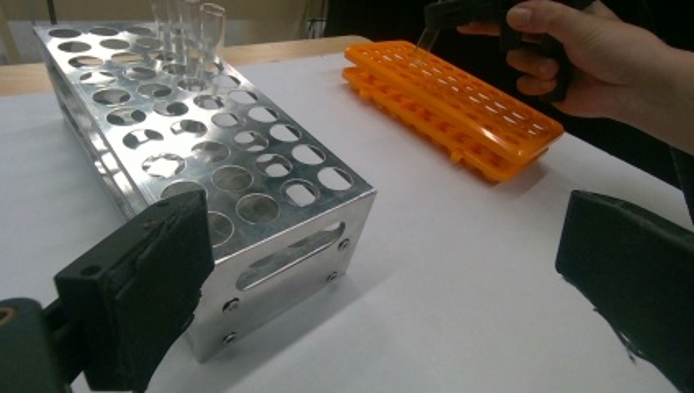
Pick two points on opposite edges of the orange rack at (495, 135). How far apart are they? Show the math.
Real size ~ 24.0 cm
Opposite edges: (345, 54), (536, 158)
Apparent size = sqrt((536 - 345)**2 + (158 - 54)**2) = 217 px
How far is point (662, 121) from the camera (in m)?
0.296
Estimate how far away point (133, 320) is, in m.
0.060
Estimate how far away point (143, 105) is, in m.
0.199
